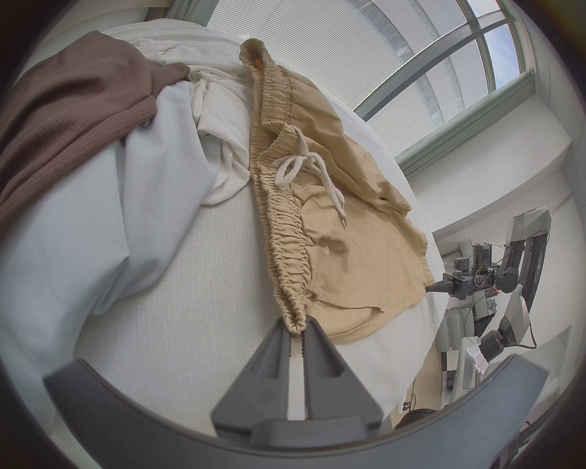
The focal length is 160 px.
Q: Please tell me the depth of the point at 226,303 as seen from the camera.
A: The point at 226,303 sits about 8.9 cm away.
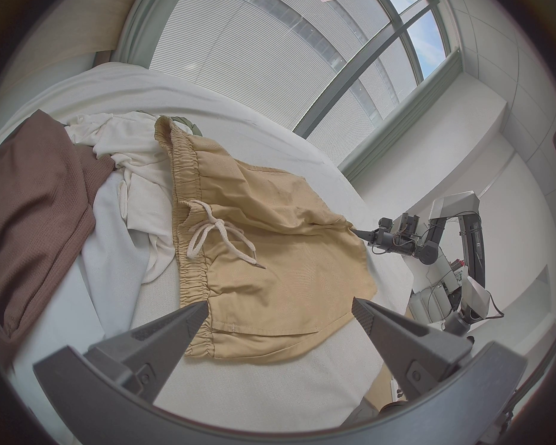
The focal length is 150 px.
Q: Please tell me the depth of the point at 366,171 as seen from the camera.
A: The point at 366,171 sits about 183.5 cm away.
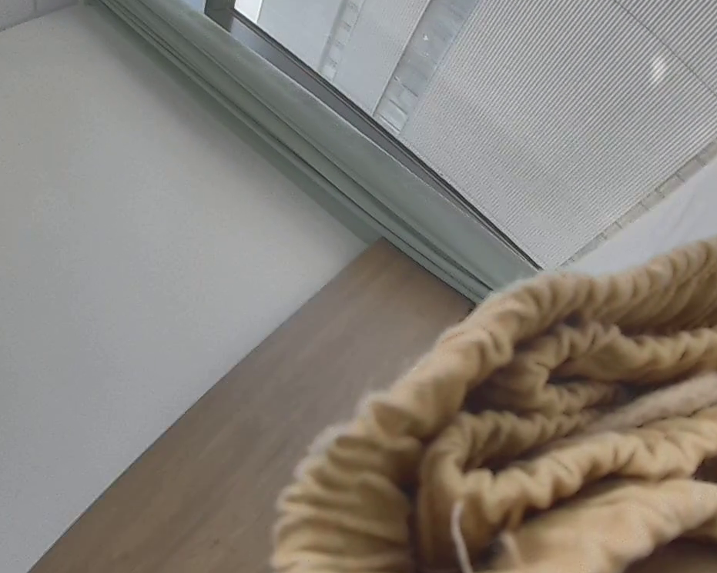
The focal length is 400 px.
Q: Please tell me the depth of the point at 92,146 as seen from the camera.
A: The point at 92,146 sits about 124.7 cm away.
